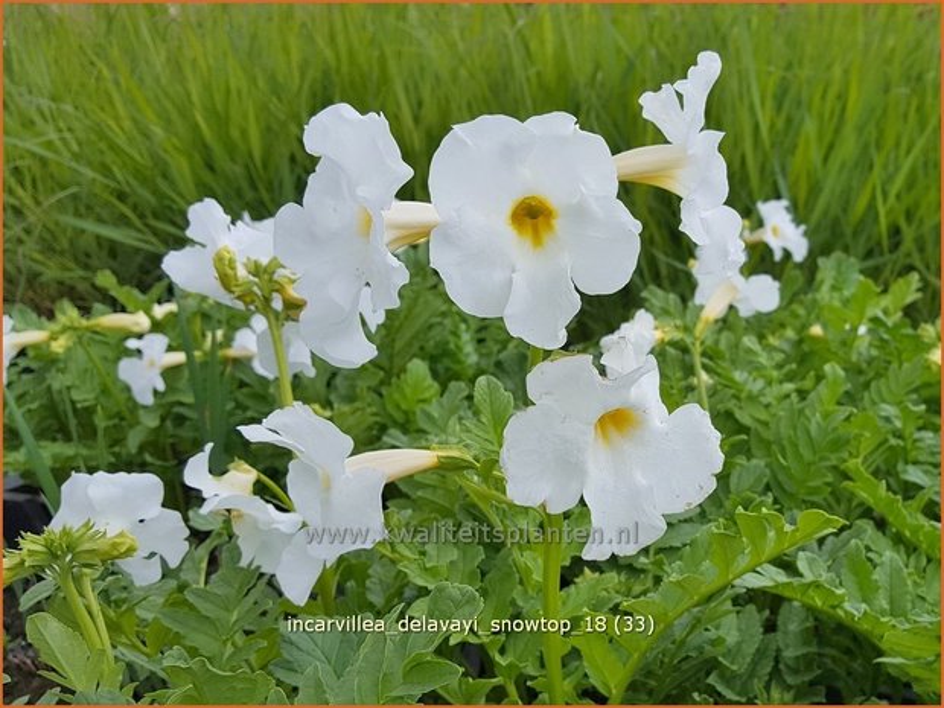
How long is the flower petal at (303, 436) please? 32 millimetres end to end.
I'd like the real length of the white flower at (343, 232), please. It's 69 millimetres long.
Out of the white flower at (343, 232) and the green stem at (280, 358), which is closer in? Closer: the white flower
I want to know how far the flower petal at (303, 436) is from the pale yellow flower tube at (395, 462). About 30 millimetres apart.
